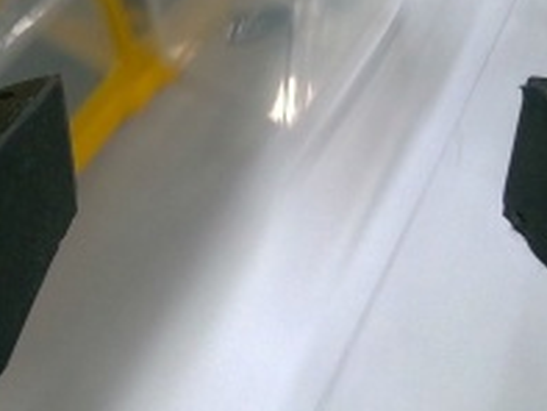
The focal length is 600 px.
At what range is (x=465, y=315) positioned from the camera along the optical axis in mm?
246

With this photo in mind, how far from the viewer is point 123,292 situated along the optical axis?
251mm

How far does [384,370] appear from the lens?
0.24m

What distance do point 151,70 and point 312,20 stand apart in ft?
0.31

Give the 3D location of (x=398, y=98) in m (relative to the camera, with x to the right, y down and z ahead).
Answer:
(0.060, -0.052, 0.293)

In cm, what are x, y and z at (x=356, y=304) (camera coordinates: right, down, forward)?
(3.3, 3.9, 24.8)

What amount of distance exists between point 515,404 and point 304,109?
0.15 m

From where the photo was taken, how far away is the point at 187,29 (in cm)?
23.8

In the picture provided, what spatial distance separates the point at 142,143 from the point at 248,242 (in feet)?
0.23

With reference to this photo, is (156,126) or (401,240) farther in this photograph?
(156,126)

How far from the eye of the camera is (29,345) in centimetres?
24.2

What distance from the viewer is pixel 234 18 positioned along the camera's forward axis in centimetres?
21.7

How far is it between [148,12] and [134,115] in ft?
0.21

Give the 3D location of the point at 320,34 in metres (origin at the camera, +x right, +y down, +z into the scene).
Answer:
(0.017, -0.063, 0.219)

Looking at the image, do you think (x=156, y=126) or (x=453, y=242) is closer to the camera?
(x=453, y=242)

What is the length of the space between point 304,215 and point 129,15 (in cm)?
11.3

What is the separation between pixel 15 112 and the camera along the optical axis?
0.09 meters

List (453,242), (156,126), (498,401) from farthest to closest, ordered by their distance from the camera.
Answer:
(156,126) > (453,242) > (498,401)

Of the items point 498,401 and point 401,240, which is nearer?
point 498,401

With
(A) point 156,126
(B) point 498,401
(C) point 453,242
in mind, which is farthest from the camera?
(A) point 156,126

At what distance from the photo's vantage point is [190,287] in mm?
252

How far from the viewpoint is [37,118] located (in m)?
0.09

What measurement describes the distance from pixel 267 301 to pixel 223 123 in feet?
0.29
